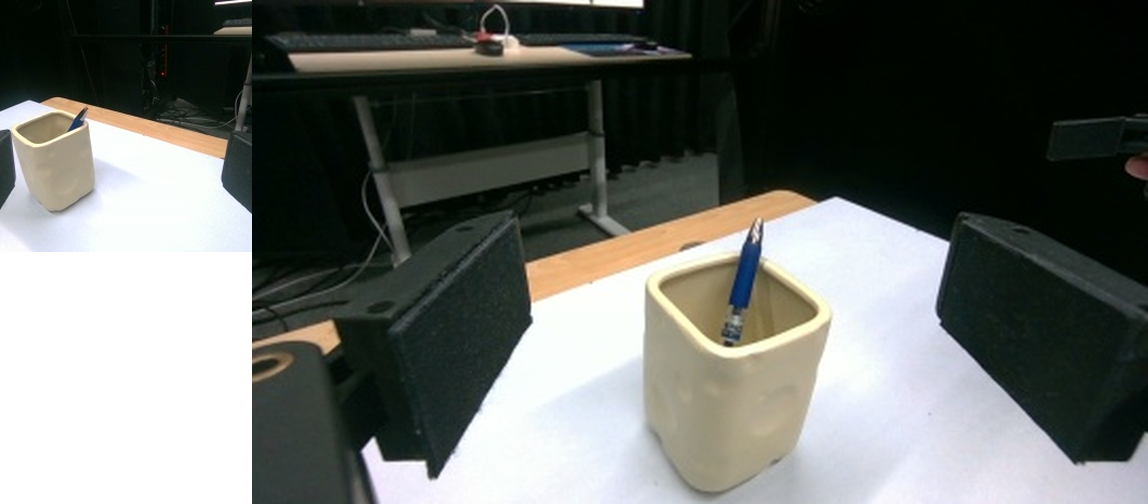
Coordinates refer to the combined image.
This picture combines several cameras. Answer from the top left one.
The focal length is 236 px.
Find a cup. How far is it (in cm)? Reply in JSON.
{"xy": [55, 160], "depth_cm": 27.3}
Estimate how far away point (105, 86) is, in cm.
183.4
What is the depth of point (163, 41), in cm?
111.0
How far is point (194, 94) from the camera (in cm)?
190.6
